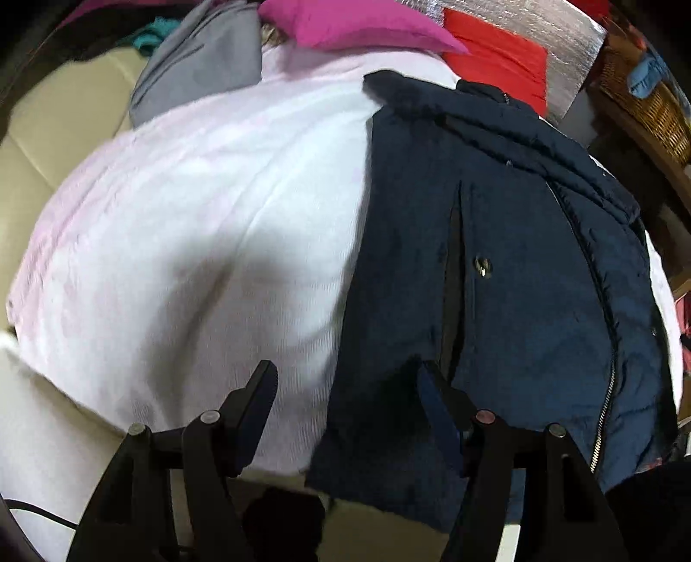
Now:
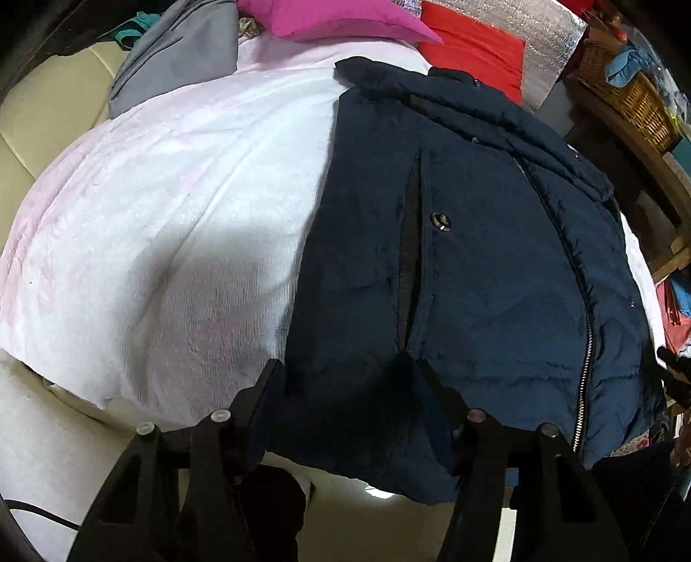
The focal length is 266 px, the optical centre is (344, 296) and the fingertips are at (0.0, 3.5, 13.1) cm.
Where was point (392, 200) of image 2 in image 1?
[434, 241]
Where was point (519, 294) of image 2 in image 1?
[552, 339]
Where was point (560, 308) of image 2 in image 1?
[588, 348]
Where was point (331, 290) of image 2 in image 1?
[375, 344]
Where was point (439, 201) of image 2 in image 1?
[479, 238]
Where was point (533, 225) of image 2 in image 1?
[567, 260]
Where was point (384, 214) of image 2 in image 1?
[426, 254]
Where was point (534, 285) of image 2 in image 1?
[566, 328]
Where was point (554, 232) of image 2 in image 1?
[585, 265]
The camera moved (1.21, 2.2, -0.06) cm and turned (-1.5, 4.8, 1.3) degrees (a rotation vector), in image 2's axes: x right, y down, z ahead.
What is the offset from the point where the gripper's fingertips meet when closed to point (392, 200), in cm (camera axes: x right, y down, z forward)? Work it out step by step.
Same point in image 1: (434, 241)
Lens distortion: too large to triangulate
Depth ~ 16.5 cm
Right of the camera ~ 3.2 cm
Down from the camera ~ -6.3 cm
From the fingertips = (right, down, depth) - fingertips = (3.2, -6.3, 16.5) - (0.0, 3.5, 13.1) = (3.2, -9.8, 3.4) cm
Between the fingers? no
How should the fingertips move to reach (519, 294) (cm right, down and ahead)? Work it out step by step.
Same point in image 1: (552, 339)
Lens distortion: too large to triangulate
Depth ~ 14.7 cm
Right of the camera ~ 11.5 cm
Down from the camera ~ -0.1 cm
From the fingertips = (right, down, depth) - fingertips = (11.5, -0.1, 14.7) - (0.0, 3.5, 13.1) = (11.5, -3.6, 1.6) cm
Between the fingers? no
